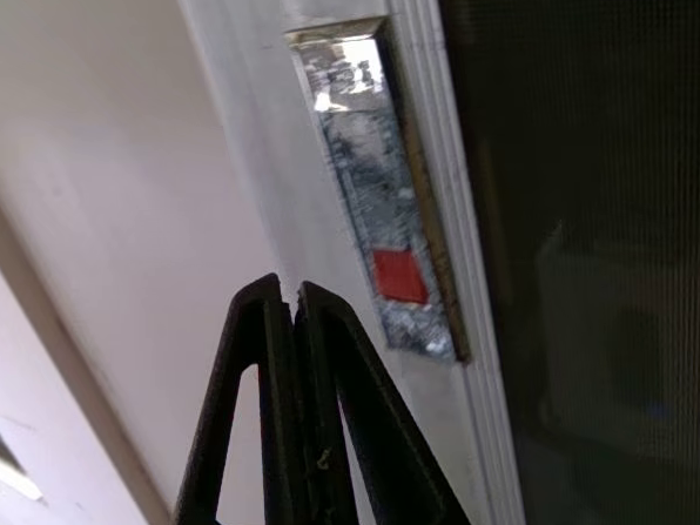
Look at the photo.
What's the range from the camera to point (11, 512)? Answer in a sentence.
It's about 171.4 cm away.
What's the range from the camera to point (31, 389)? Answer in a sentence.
It's about 107.6 cm away.
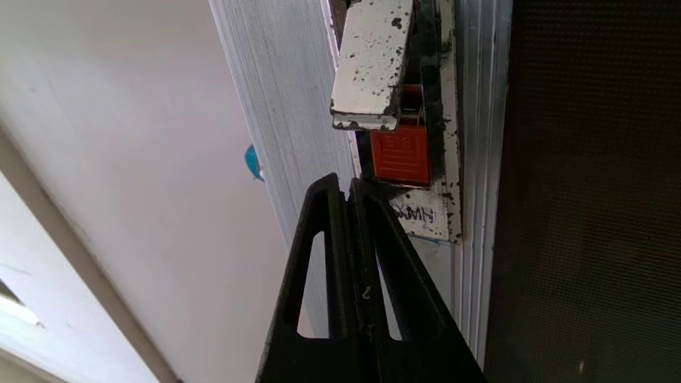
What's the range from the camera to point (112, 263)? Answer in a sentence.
It's about 86.9 cm away.
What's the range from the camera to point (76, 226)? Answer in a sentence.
It's about 83.3 cm away.
